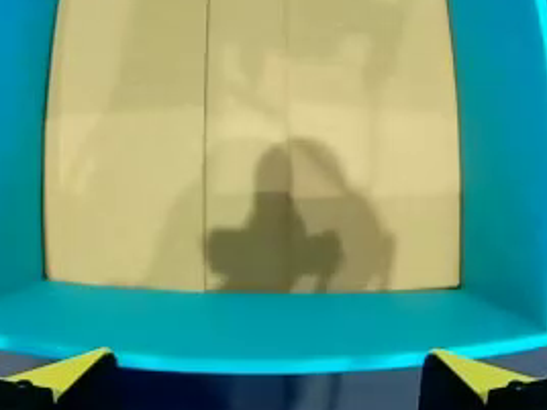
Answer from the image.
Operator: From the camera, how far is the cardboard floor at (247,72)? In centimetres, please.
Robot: Around 33.5 centimetres
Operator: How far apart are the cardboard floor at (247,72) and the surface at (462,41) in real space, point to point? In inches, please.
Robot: Around 7.1 inches
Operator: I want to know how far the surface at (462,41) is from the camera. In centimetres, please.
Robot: Around 31.5 centimetres
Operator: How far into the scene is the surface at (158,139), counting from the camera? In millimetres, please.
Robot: Around 335 millimetres
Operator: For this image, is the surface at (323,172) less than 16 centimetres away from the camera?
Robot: No
